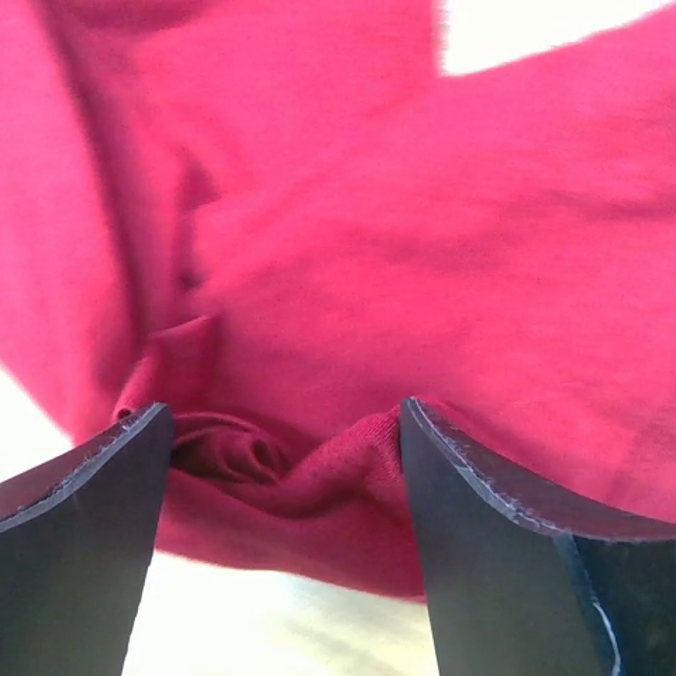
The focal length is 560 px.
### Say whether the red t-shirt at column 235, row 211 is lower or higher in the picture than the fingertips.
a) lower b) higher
b)

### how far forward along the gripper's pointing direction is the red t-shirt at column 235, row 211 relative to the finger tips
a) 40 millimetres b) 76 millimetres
b)

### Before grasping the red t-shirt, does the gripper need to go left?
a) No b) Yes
b)

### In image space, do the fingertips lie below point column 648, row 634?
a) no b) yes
a)

